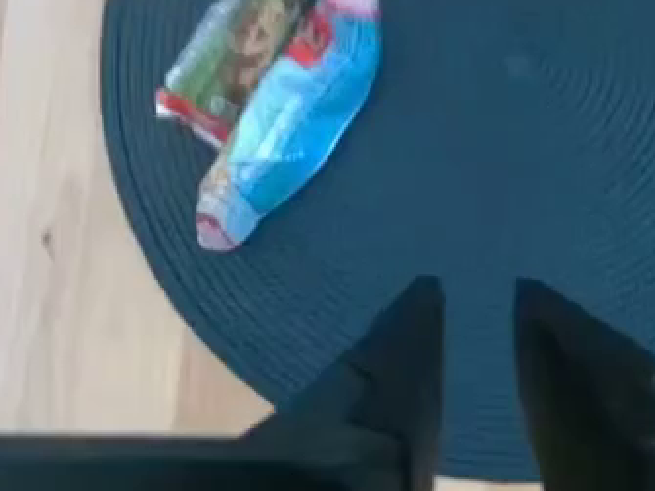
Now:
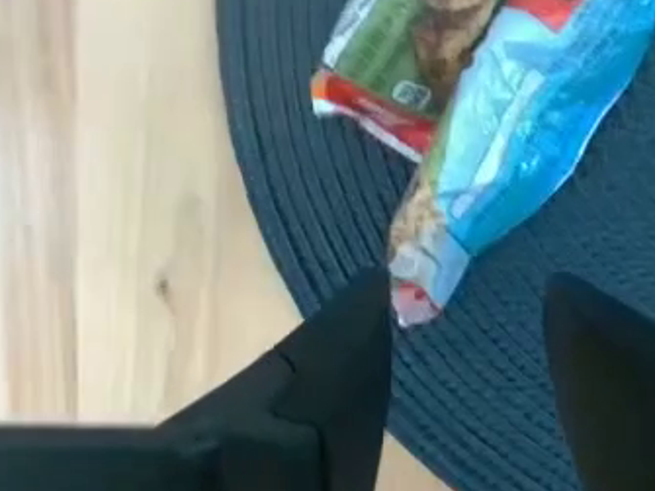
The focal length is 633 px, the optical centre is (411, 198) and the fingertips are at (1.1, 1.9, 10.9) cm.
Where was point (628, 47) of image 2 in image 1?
[355, 84]
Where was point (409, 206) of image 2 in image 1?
[212, 170]
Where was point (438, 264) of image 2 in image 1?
[230, 210]
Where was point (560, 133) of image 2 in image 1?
[315, 134]
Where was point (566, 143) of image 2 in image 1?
[320, 140]
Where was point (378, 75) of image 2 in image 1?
[199, 93]
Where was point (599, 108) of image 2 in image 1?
[341, 121]
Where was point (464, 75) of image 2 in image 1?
[252, 94]
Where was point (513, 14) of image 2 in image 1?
[284, 59]
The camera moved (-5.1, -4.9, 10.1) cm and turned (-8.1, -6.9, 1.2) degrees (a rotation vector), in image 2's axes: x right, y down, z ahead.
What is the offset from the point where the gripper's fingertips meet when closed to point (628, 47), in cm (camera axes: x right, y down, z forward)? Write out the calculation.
Match in image 1: (355, 84)
Lens distortion: small
Corrected for the turn = (355, 84) rotated by (8.1, 6.9, -1.2) degrees = (427, -10)
Parallax in x = 427 − 628 = -201 px
Pixels from centre = 427 − 411 = 16 px
Depth = (focal length × move right − pixels from centre × move ahead) / parallax = (633 × (-5.1) − 16 × 10.1) / (-201) = (-3228.3 − 161.6) / (-201) = -3389.9 / (-201) = 16.9 cm
Right of the camera = (x − centre x) × depth / focal length = (628 − 411) × 16.9 / 633 = 5.8 cm
Down from the camera = (y − centre y) × depth / focal length = (47 − 198) × 16.9 / 633 = -4.0 cm
Offset = (right, down, depth) − fingertips = (5.8, -4.0, 16.9) − (1.1, 1.9, 10.9) = (4.7, -5.9, 6.0) cm
Between the fingers? no
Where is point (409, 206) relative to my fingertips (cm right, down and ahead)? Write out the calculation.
Match in image 1: (212, 170)
Lens distortion: small
Corrected for the turn = (212, 170) rotated by (8.1, 6.9, -1.2) degrees = (289, 85)
Parallax in y = 85 − 206 = -121 px
Pixels from centre = 85 − 198 = -113 px
Depth = (focal length × move down − pixels from centre × move ahead) / parallax = (633 × (-4.9) − (-113) × 10.1) / (-121) = (-3101.7 − (-1141.3)) / (-121) = -1960.4 / (-121) = 16.2 cm
Right of the camera = (x − centre x) × depth / focal length = (409 − 411) × 16.2 / 633 = -0.1 cm
Down from the camera = (y − centre y) × depth / focal length = (206 − 198) × 16.2 / 633 = 0.2 cm
Offset = (right, down, depth) − fingertips = (-0.1, 0.2, 16.2) − (1.1, 1.9, 10.9) = (-1.2, -1.7, 5.3) cm
Between the fingers? no
